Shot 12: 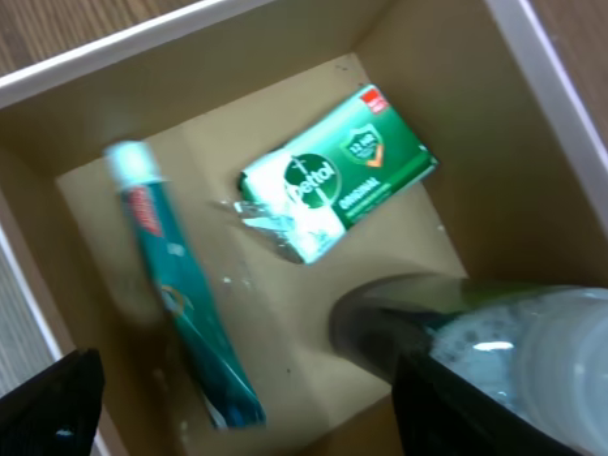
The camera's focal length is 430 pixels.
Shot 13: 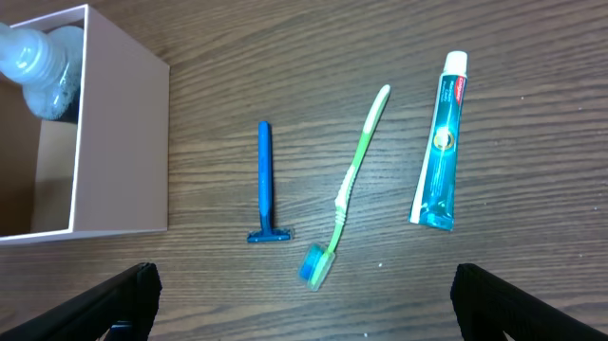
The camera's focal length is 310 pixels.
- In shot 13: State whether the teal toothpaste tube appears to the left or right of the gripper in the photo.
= right
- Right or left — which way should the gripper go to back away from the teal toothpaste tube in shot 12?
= right
